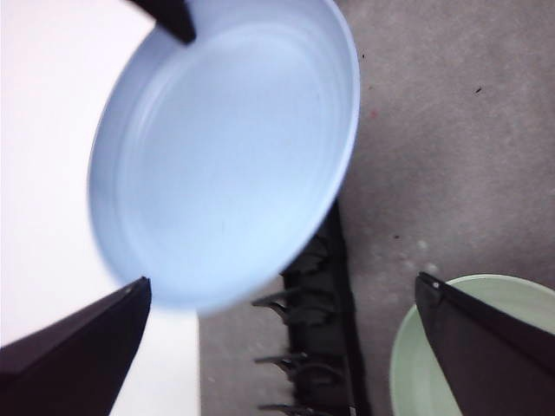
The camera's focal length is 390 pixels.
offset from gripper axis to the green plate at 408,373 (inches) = right: 5 / down: 8
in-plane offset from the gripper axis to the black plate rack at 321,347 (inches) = right: 2 / down: 10
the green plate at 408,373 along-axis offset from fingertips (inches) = 7
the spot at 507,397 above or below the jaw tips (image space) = below
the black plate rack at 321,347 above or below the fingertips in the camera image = below
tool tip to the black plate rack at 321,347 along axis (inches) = 11
